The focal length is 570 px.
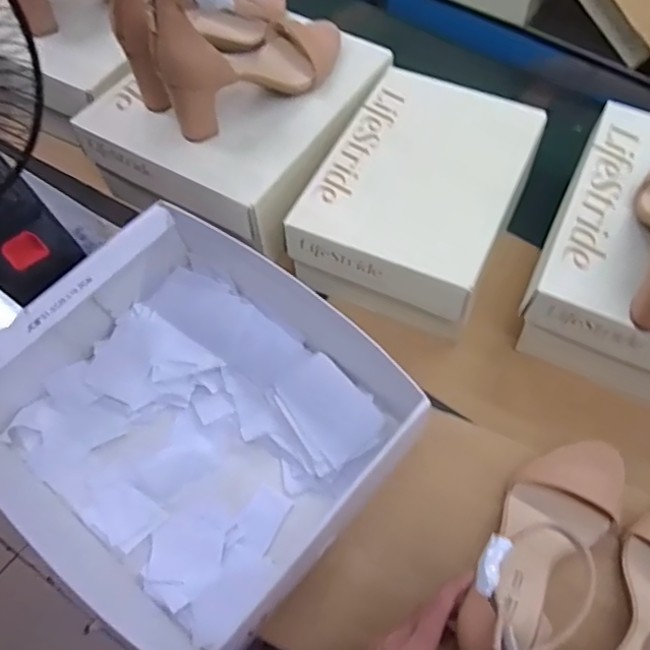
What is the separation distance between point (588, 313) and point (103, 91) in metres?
0.605

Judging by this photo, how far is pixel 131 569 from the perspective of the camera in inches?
19.19

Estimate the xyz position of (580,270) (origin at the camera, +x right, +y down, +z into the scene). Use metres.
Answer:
(0.252, -0.052, 0.537)

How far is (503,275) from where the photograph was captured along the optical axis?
0.621 metres

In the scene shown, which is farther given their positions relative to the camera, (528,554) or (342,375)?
(342,375)

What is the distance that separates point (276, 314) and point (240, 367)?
0.214 ft

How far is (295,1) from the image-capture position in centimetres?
106.4

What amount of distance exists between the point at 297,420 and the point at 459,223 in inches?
10.52

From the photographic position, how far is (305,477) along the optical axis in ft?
1.683

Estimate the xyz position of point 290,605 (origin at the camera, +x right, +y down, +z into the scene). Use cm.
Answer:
(-2.8, 24.1, 46.9)

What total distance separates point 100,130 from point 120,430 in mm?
343

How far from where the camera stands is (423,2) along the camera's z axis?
1009 millimetres

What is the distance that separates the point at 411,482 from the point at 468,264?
0.725ft

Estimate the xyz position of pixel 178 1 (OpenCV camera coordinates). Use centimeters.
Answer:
(-12.5, -28.3, 53.9)

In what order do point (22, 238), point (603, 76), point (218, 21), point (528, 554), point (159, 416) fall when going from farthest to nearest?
point (603, 76)
point (218, 21)
point (159, 416)
point (22, 238)
point (528, 554)

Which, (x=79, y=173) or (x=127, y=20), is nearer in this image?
(x=127, y=20)

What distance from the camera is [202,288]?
0.602 meters

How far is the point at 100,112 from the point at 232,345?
32.1 cm

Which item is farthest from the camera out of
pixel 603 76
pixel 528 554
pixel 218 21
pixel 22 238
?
pixel 603 76

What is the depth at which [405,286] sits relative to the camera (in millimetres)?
576

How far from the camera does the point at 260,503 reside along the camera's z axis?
1.668ft

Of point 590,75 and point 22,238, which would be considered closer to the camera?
point 22,238

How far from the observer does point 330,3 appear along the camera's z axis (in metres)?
1.059
